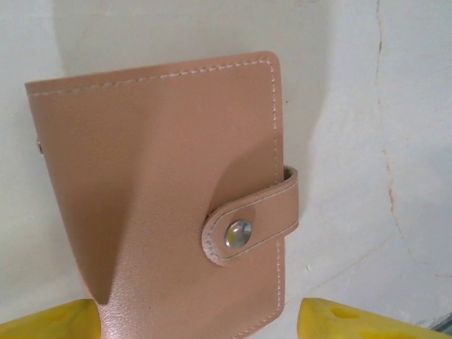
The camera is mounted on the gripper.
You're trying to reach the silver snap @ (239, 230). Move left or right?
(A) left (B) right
(B)
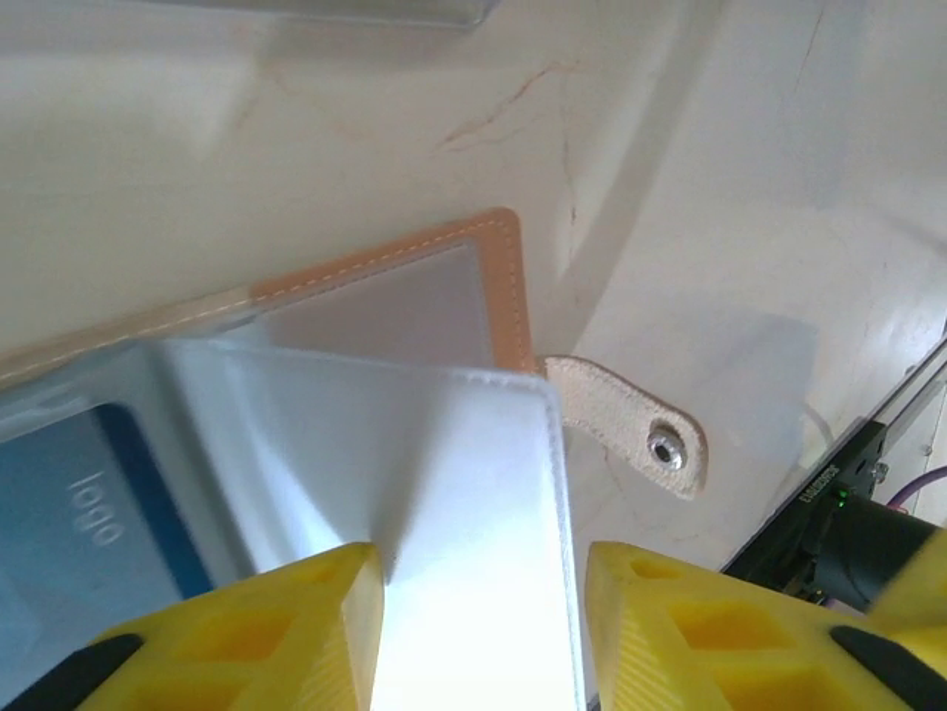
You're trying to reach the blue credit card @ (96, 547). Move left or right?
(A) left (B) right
(A)
